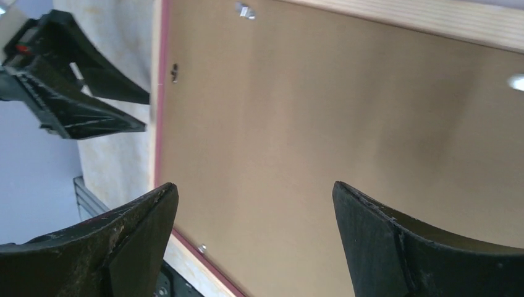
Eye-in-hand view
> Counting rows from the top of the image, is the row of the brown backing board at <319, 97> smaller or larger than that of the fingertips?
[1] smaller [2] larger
1
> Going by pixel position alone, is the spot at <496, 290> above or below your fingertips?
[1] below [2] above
1
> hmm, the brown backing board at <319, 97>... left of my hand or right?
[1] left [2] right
2
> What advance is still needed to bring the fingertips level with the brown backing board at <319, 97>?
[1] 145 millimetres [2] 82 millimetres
2
